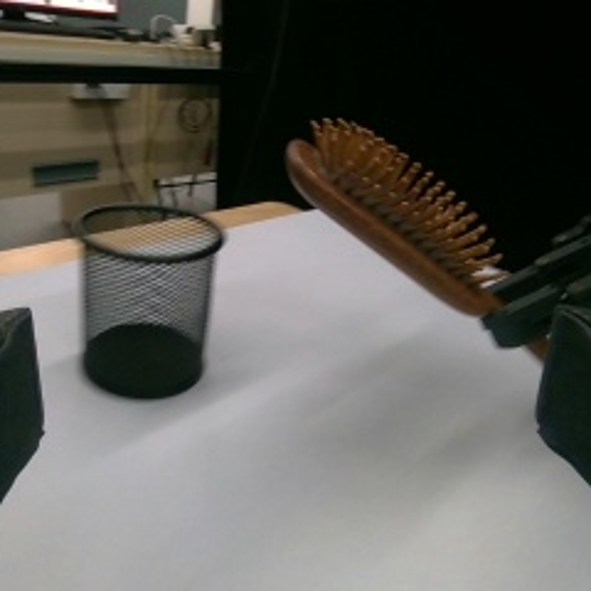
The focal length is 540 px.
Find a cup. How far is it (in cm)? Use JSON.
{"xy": [166, 338], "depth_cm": 31.0}
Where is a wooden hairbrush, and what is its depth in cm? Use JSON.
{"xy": [375, 190], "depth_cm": 25.0}
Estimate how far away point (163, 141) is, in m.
1.74
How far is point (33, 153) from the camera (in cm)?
148.6
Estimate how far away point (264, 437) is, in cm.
30.6
